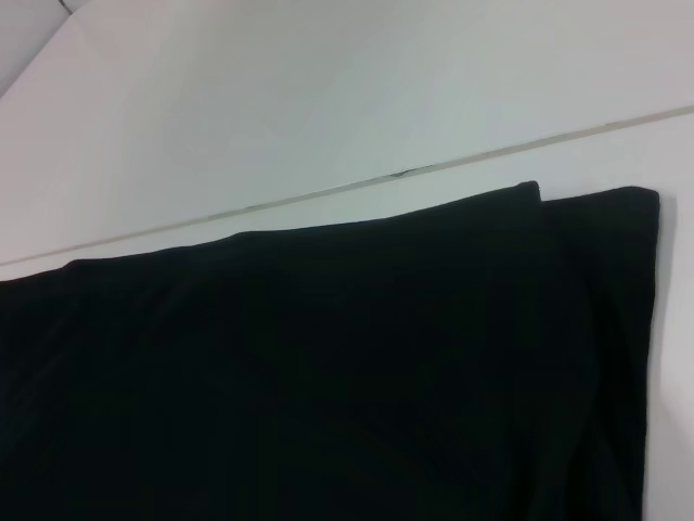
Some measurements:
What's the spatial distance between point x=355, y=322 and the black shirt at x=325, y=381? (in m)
0.033
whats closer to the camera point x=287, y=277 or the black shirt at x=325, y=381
black shirt at x=325, y=381
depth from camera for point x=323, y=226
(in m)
0.396
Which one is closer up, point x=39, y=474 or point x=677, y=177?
point x=677, y=177
